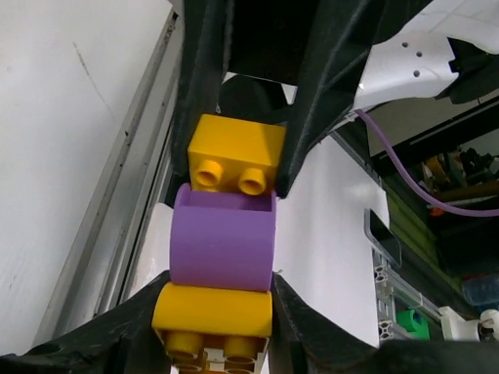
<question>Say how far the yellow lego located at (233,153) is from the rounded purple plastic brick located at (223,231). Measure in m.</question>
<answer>The distance is about 0.030m.</answer>
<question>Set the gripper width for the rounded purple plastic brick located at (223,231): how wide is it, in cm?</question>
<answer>Looks like 3.1cm.</answer>
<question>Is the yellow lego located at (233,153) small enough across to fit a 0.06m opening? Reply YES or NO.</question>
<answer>YES</answer>
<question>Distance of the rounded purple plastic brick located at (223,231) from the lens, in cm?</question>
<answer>Around 11.6cm.</answer>
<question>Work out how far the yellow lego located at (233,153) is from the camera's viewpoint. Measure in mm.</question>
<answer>Its depth is about 129mm.</answer>
